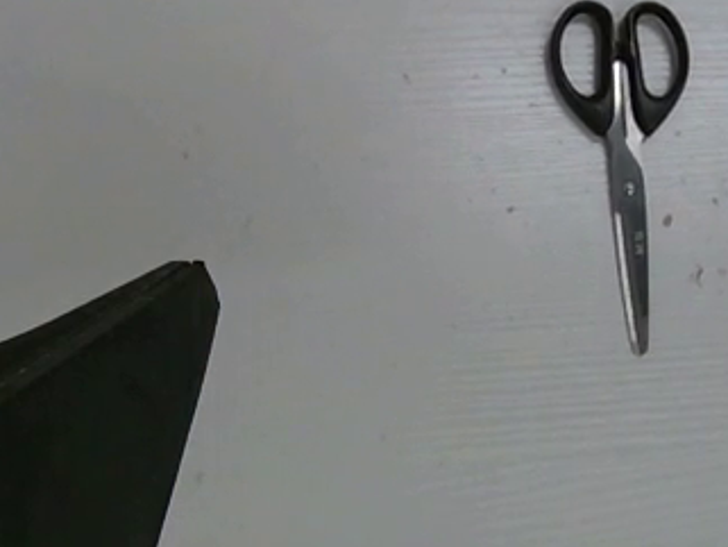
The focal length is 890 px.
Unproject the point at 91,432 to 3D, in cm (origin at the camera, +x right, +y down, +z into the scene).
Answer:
(-3.2, 1.9, 11.7)

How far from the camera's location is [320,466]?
0.36 meters

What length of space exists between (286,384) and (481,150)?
4.94 inches

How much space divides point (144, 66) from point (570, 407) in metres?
0.23

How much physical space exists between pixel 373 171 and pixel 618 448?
0.505 ft

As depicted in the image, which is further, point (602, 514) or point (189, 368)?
point (602, 514)

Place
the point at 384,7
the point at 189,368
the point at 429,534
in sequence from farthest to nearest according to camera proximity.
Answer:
the point at 384,7 > the point at 429,534 > the point at 189,368

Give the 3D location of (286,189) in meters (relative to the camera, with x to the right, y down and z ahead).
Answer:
(-0.031, -0.035, 0.377)

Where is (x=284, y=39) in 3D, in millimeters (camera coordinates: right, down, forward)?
(-34, -101, 384)

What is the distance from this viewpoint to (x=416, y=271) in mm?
373

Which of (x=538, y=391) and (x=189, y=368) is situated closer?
(x=189, y=368)

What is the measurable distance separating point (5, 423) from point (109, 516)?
0.03m

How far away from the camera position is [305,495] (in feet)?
1.19

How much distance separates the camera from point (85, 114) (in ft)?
1.25

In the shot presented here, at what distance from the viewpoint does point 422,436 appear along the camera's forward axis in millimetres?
365

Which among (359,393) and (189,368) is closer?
(189,368)

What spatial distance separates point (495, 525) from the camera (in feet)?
1.18

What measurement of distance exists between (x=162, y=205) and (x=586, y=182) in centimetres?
17.7

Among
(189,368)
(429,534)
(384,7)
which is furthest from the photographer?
(384,7)

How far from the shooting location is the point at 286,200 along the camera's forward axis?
0.38 m

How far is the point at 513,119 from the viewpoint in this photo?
0.38 metres

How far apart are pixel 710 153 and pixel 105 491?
328 mm

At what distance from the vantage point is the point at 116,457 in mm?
124
